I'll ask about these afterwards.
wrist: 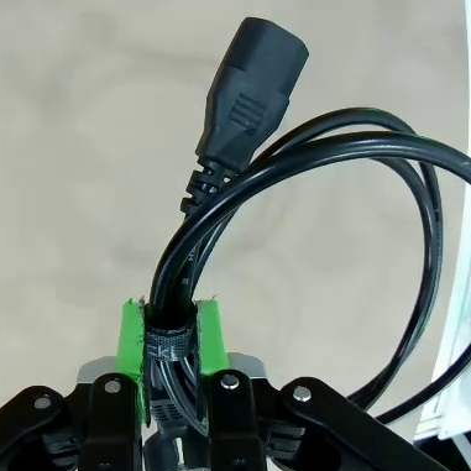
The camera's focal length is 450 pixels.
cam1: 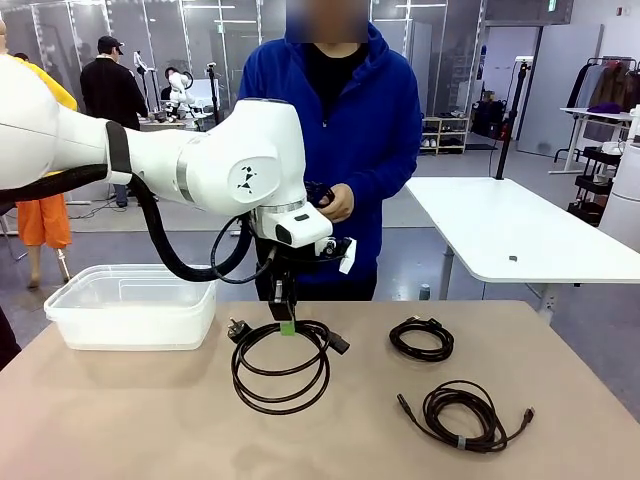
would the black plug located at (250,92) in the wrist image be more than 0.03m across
no
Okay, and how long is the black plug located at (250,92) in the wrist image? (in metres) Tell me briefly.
Roughly 0.053m at its longest.
